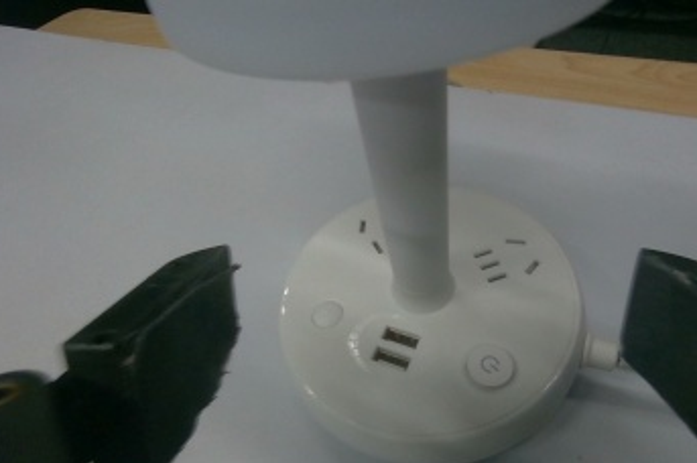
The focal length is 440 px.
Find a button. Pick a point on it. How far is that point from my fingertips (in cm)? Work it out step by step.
Where the fingertips would meet: at (418, 269), depth ≈ 11.2 cm
Button: at (490, 360), depth ≈ 14.8 cm
Forward = object depth - fingertip depth = 14.8 - 11.2 = 3.6 cm
Right of the fingertips ≈ 2.7 cm
Down from the fingertips ≈ 3.3 cm
Total distance = sqrt(forward^2 + right^2 + down^2) = sqrt(3.6^2 + 2.7^2 + 3.3^2) = 5.6 cm
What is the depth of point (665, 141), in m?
0.250
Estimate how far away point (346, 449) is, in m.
0.167
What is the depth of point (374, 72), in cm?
6.1
